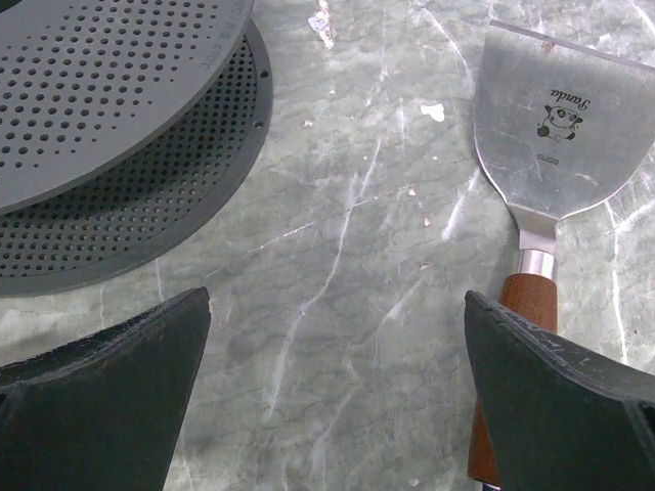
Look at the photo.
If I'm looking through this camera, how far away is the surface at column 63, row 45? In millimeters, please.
147 millimeters.
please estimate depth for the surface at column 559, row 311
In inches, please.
7.2 inches.
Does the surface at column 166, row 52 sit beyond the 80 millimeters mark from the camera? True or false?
True.
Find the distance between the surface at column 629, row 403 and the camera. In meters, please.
0.059 meters.
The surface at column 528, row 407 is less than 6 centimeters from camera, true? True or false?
False.
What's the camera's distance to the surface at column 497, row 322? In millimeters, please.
111 millimeters.
